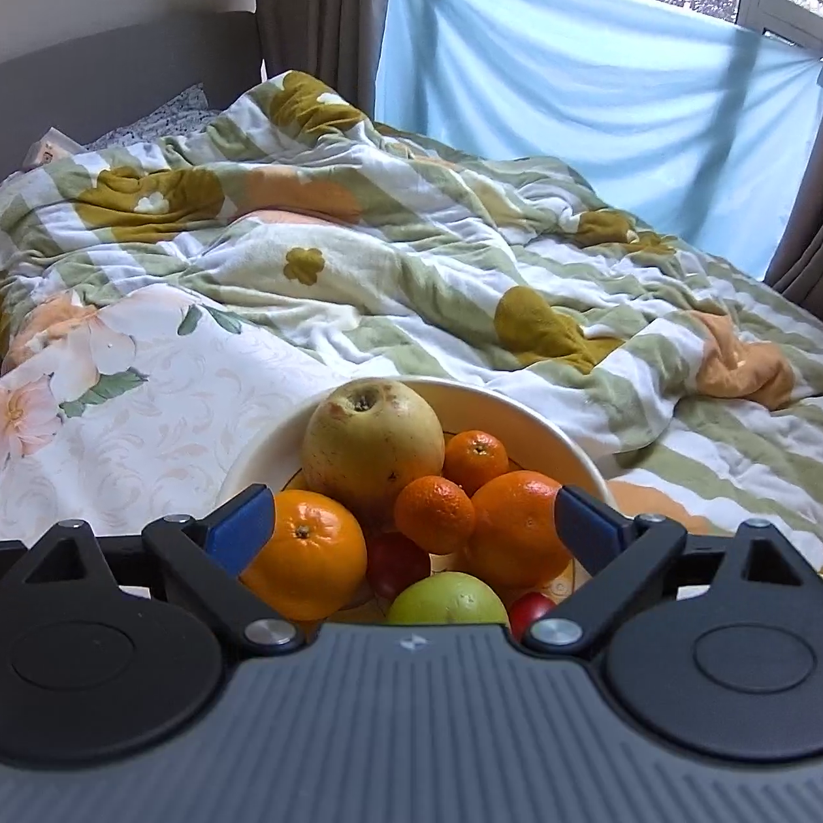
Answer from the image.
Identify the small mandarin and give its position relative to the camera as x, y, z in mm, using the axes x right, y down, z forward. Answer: 10, 58, 197
